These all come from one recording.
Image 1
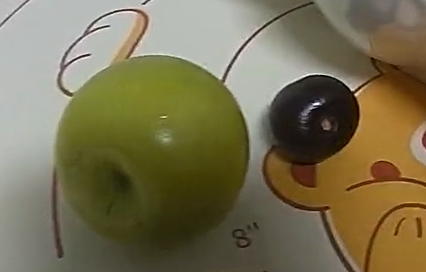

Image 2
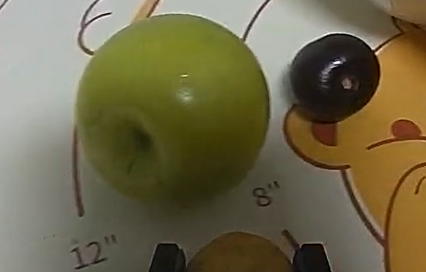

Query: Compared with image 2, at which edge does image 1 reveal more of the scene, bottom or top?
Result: top
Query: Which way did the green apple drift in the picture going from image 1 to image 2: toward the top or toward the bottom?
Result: toward the top
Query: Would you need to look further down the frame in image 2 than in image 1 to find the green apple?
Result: no
